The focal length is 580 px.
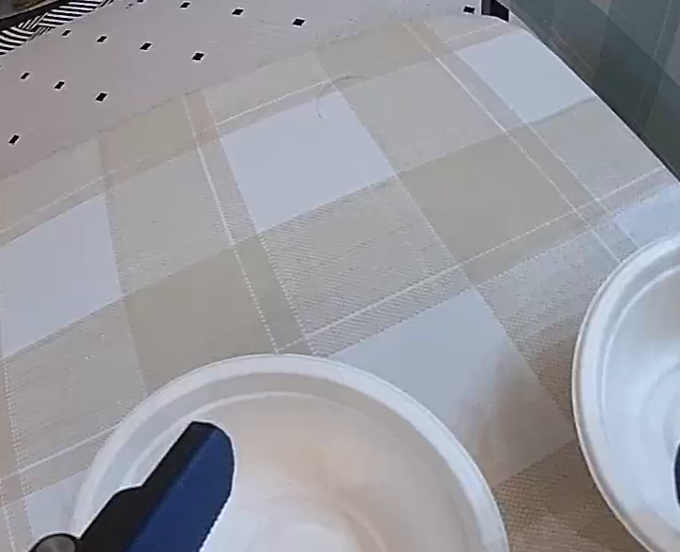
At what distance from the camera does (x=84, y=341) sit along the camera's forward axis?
301mm

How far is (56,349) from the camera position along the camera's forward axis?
0.30 meters

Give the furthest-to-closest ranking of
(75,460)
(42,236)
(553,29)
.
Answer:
1. (553,29)
2. (42,236)
3. (75,460)

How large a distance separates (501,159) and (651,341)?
14.6 centimetres

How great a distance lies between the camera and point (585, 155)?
1.044 ft

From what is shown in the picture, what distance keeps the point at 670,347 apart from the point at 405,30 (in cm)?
30.5

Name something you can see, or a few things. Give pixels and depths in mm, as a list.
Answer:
- beige checked table [298, 205]: 328 mm

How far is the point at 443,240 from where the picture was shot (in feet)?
0.98

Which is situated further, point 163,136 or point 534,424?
point 163,136

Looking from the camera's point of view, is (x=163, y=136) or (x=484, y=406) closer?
(x=484, y=406)

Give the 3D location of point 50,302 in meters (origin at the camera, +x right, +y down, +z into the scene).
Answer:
(-0.178, 0.017, 0.320)

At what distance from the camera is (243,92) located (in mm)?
396

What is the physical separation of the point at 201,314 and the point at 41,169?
204 millimetres

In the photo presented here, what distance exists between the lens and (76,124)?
1.14 metres

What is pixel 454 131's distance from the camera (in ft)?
1.13

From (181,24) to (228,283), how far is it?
1.21 m

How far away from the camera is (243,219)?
330 mm

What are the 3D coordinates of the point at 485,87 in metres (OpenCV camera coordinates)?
(0.095, -0.127, 0.364)
